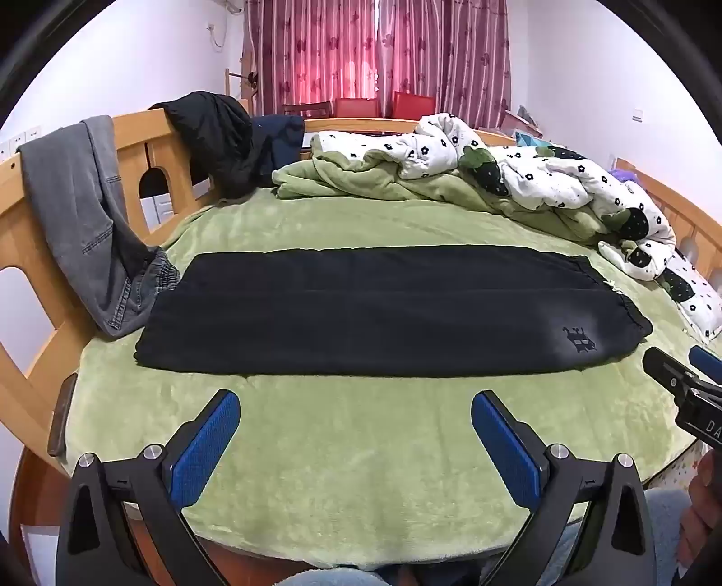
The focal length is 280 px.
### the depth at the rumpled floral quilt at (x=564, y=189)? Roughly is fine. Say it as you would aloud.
Sixty centimetres

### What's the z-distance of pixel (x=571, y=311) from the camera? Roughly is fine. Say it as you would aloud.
Thirty-seven centimetres

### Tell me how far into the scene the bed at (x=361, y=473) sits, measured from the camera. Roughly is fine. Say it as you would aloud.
Twenty-three centimetres

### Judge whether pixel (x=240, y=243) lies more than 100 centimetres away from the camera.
No

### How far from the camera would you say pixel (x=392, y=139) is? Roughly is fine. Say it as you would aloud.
Seventy-five centimetres

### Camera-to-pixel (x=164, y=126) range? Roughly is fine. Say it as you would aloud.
Forty-eight centimetres

